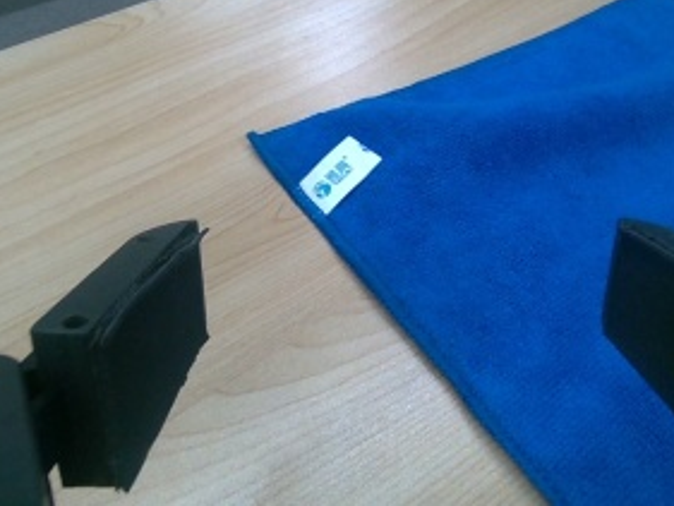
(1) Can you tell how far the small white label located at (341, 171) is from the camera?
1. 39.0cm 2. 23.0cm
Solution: 2
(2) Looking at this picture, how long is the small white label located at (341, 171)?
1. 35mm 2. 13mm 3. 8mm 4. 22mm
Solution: 1
